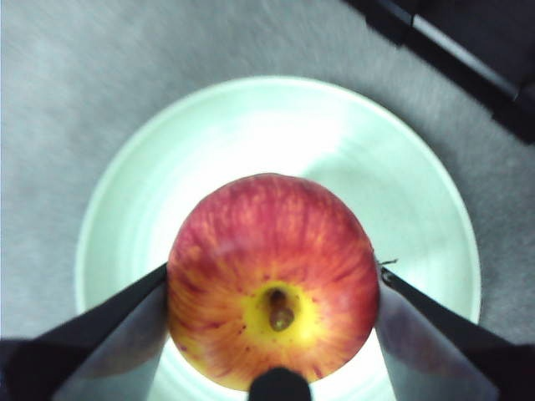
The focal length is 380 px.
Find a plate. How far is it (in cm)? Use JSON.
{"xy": [313, 129], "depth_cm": 20.0}
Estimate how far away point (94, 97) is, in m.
0.24
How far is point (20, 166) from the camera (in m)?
0.24
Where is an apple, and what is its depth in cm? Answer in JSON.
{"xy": [273, 287], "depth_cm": 10.9}
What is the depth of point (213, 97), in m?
0.20
